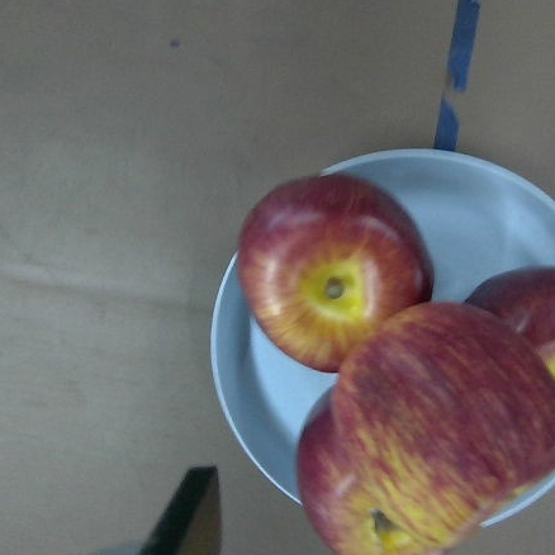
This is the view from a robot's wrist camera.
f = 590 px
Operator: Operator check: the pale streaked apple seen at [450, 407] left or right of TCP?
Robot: right
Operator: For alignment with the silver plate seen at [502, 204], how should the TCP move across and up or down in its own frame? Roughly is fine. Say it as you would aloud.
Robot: right: five centimetres, up: eight centimetres
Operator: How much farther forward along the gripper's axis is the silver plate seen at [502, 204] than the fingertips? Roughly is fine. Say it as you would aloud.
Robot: eleven centimetres
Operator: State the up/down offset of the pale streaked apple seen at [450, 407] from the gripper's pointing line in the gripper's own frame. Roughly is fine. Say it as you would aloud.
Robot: up: two centimetres
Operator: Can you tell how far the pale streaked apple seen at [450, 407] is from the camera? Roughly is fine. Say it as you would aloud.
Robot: sixteen centimetres
